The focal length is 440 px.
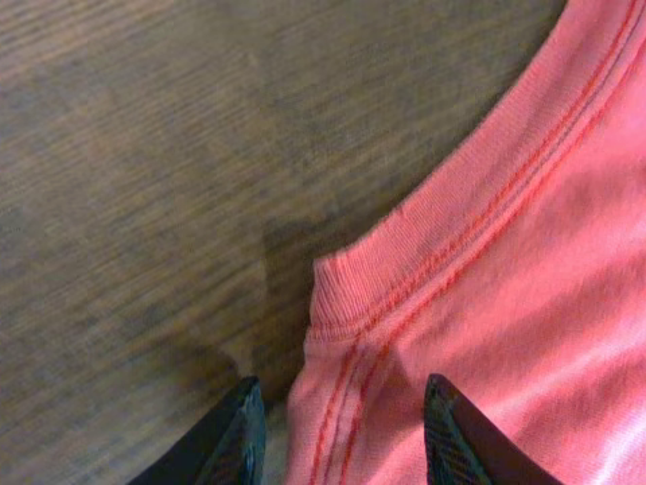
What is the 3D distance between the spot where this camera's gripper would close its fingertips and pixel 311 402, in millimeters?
8

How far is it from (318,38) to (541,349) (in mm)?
95

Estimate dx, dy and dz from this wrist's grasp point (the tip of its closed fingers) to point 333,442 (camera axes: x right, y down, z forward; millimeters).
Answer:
(-2, 11, 4)

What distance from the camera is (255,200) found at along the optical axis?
0.341 feet

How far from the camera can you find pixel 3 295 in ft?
0.32

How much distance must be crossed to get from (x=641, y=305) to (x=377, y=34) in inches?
3.83

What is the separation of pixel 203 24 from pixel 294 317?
73 mm

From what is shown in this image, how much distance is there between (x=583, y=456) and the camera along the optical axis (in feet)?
0.34

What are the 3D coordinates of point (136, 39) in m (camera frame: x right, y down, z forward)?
(-0.043, -0.047, 0.104)

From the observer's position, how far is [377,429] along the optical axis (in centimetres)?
10.0

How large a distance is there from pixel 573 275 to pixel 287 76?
0.285 feet

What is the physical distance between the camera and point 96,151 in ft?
0.33

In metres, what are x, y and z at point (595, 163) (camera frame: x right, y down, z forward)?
(0.072, -0.021, 0.111)

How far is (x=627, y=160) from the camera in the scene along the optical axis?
0.367 feet

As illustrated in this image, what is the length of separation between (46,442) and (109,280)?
0.122ft

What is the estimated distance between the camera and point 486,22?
112 mm

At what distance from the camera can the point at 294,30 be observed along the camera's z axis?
0.11 metres

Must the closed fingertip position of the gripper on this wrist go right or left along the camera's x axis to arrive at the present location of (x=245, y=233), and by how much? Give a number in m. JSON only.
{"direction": "left", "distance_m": 0.022}

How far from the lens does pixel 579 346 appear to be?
10.6 centimetres

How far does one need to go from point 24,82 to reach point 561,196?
131mm

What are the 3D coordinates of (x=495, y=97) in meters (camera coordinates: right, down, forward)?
(0.045, -0.038, 0.111)
